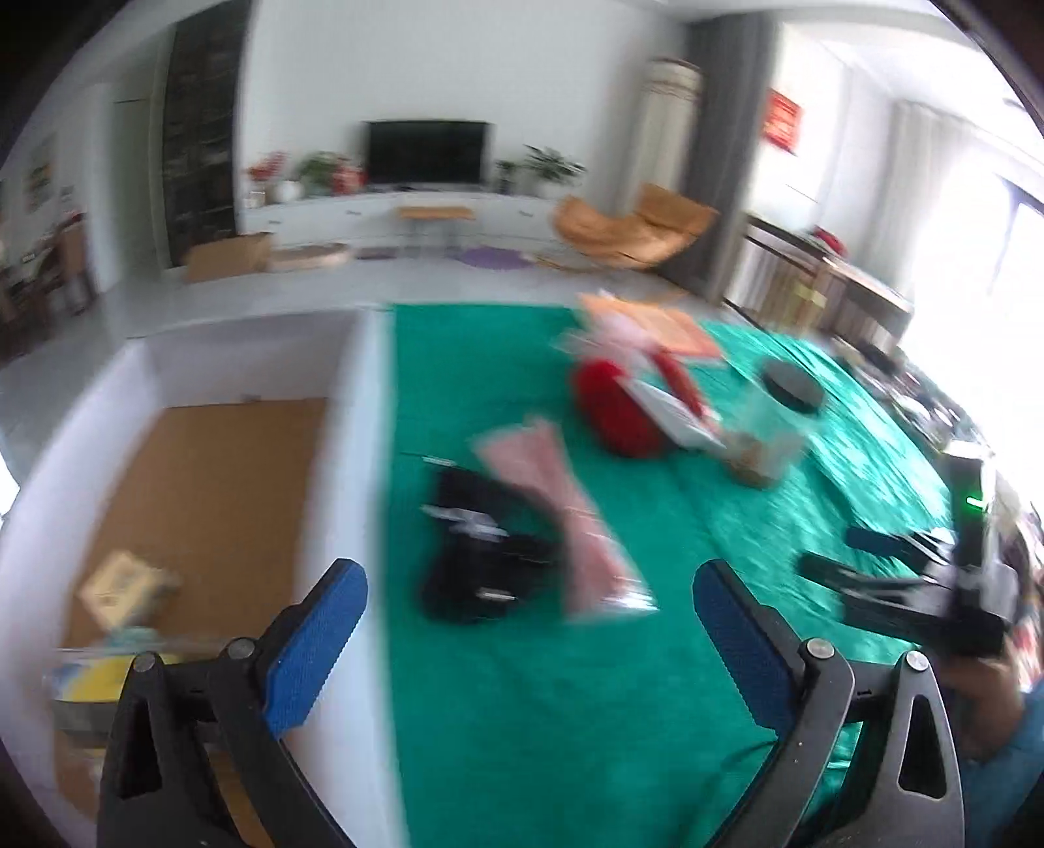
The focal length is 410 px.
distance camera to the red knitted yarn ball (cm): 38
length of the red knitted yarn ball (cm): 11
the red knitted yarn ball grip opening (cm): 5
